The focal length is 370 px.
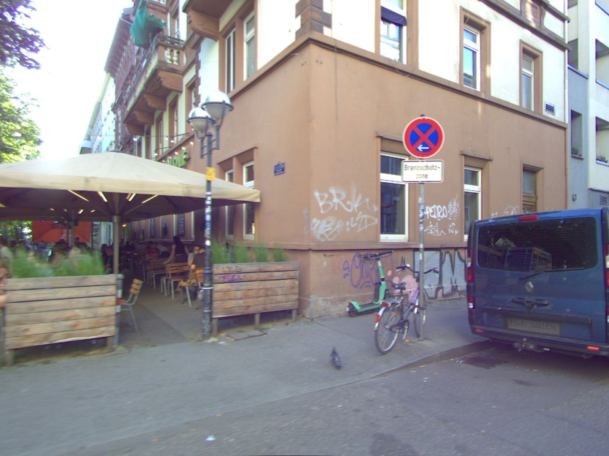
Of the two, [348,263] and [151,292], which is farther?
[151,292]

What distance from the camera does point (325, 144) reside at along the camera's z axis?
7.17 meters

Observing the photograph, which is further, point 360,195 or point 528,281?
point 360,195

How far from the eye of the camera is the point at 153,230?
18.2 meters

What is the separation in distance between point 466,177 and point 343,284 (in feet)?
18.9

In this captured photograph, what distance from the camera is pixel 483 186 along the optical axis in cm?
1032

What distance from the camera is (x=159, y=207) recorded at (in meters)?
13.3

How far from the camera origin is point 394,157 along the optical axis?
926cm

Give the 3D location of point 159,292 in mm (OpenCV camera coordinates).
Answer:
(-3926, 1664, 9990)

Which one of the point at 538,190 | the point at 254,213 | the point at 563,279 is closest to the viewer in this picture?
the point at 563,279

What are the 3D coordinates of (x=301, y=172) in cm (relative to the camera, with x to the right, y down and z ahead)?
(-7, -102, 716)

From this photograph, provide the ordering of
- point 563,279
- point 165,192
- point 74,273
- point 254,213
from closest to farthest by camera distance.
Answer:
point 563,279 < point 74,273 < point 165,192 < point 254,213

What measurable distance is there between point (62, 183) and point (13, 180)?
25.6 inches

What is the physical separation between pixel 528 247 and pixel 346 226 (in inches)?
124

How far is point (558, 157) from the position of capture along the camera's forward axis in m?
12.8

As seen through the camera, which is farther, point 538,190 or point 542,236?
point 538,190

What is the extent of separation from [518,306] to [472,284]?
0.70 meters

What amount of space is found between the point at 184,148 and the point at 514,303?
11756 millimetres

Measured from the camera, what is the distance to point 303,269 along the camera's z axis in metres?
7.05

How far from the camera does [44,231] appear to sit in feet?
91.5

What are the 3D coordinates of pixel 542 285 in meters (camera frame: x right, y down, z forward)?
(2.91, 0.68, 4.69)

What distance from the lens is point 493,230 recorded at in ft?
19.8

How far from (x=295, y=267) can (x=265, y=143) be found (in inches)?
118
